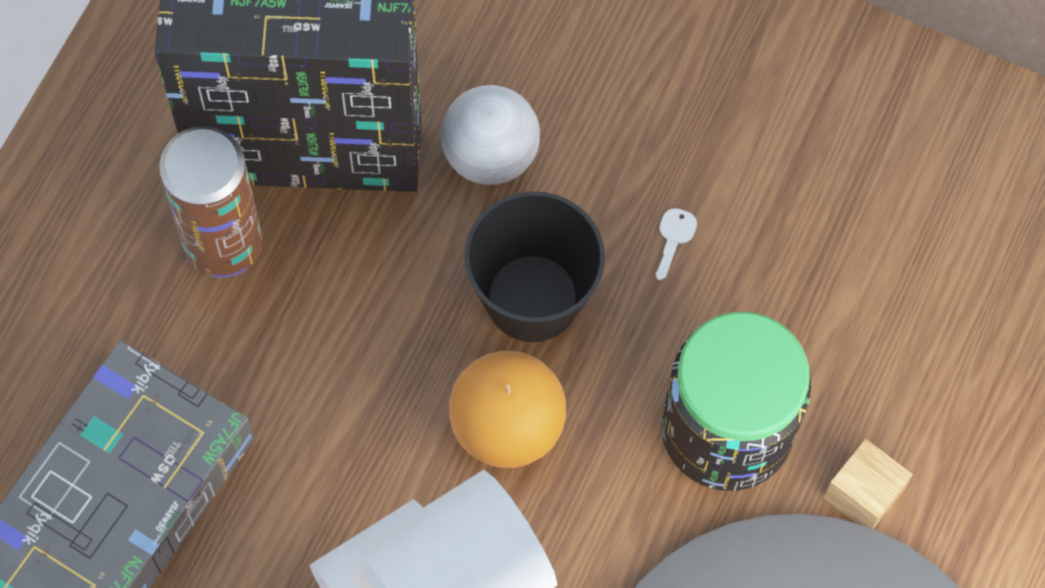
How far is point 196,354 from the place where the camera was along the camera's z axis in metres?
1.60

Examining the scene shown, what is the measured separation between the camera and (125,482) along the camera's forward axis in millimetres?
1521

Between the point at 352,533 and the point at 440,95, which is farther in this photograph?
the point at 440,95

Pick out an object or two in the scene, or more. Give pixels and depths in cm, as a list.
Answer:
- cup [534, 263]: 162.2 cm
- cube [867, 485]: 153.6 cm

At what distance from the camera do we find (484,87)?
63.43 inches

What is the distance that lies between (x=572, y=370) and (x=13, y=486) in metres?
0.37

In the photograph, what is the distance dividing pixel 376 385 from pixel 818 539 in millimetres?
306

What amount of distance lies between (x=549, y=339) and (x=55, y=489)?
33.7 centimetres

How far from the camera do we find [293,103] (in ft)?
4.98

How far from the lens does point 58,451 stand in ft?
5.01

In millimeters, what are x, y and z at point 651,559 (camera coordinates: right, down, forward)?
(83, 171, 1555)

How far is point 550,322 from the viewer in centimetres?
153.9

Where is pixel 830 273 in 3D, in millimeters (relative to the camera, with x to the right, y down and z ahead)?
(208, -14, 1627)

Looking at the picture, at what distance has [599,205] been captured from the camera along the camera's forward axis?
1.64 meters

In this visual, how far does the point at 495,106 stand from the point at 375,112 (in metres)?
0.10

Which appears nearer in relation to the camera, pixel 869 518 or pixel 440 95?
pixel 869 518

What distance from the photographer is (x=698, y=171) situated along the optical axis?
165.3cm
